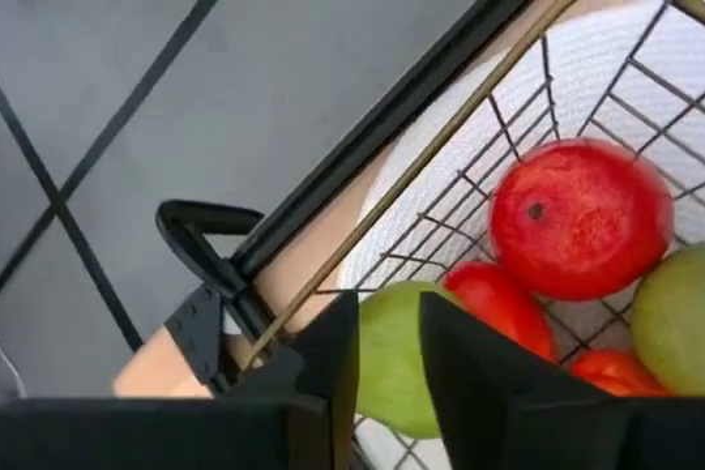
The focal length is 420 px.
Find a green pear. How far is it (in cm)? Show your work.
Location: (393, 393)
Opposite edges: (392, 428), (412, 280)
Span in the image = sqrt((412 - 392)**2 + (428 - 280)**2) = 149 px
Real span ~ 6.4 cm
Distance = focal length * real span / span in the image = 420 * 6.4 / 149 = 18.0 cm
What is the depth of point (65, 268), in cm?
166.9
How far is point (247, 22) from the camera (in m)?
1.361
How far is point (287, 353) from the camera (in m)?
0.071
